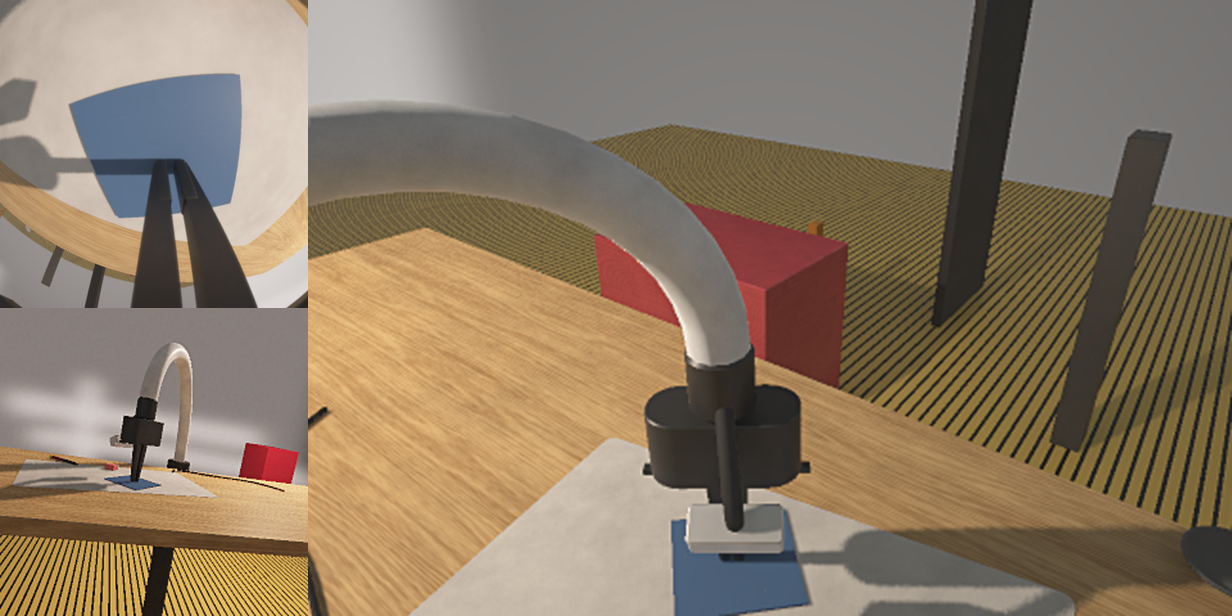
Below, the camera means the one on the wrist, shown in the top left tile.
<question>Taking 0.09m as the threshold, is the point at 69,196 beyond it from the camera? (Y/N)</question>
<answer>Y</answer>
<question>How far away does the point at 94,182 sit from the point where this was shot? I need it in m. Digits only.</question>
<answer>0.107</answer>
<question>depth from camera for the point at 66,126
I need it in m. Digits only.</question>
<answer>0.085</answer>
<question>Is the tile at 163,132 in excess of 0.1m from the lens? (Y/N)</question>
<answer>N</answer>
<question>How far back from the lens is the point at 24,117? I need it in m. Digits only.</question>
<answer>0.081</answer>
